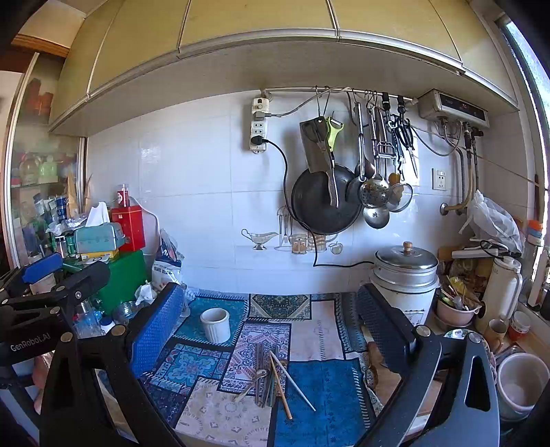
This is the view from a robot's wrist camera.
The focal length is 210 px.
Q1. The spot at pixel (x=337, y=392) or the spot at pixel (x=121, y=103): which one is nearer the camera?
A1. The spot at pixel (x=337, y=392)

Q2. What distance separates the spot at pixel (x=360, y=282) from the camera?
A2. 77.2 cm

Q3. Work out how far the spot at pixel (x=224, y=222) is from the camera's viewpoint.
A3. 79.1 cm

